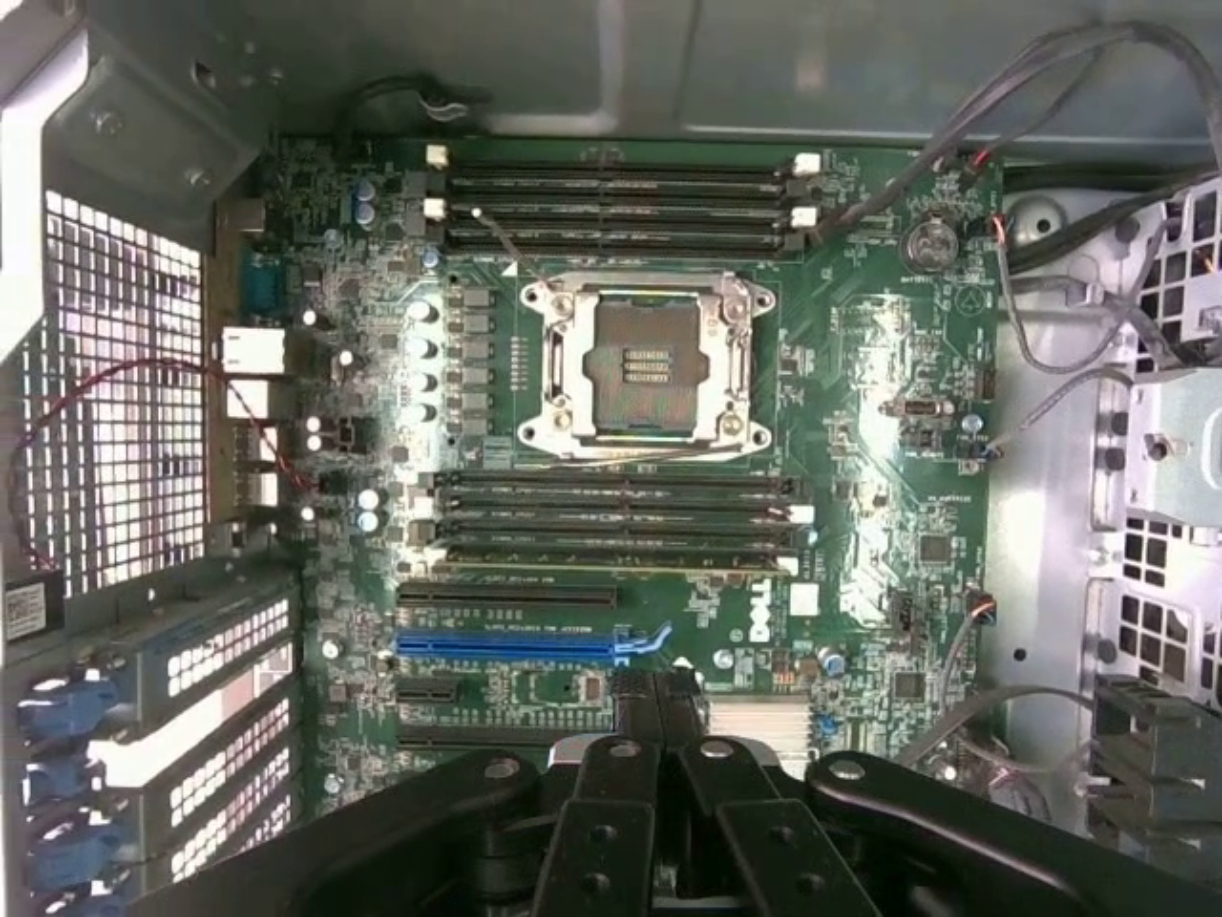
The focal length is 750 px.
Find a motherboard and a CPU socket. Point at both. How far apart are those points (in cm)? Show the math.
Motherboard: at (621, 421), depth ≈ 30.7 cm
CPU socket: at (646, 352), depth ≈ 30.6 cm
Offset in the image plane ≈ 3.0 cm
Depth offset = 30.7 − 30.6 = 0.1 cm
Total distance = √(offset in the image plane² + depth offset²) = √(3.0² + 0.1²) = 3.0 cm
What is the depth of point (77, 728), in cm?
19.5
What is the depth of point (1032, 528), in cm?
32.8
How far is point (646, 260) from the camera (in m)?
0.31
